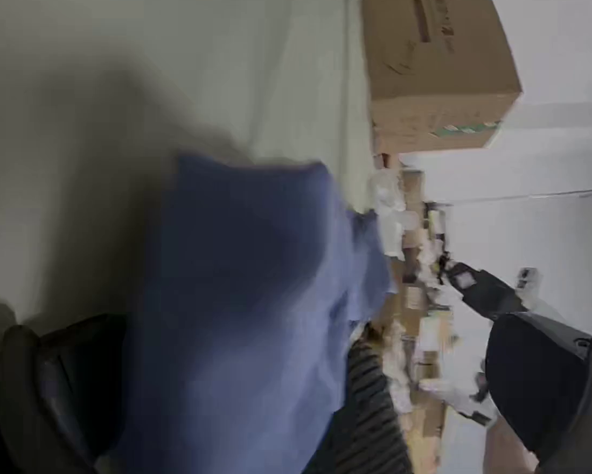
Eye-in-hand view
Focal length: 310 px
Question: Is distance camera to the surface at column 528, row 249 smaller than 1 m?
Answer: no

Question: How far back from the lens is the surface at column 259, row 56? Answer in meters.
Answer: 0.173 m

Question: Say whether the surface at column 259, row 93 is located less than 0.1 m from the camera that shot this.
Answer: no

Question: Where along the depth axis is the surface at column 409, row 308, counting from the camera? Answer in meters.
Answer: 1.496 m

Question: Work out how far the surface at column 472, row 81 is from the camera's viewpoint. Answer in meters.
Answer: 0.717 m

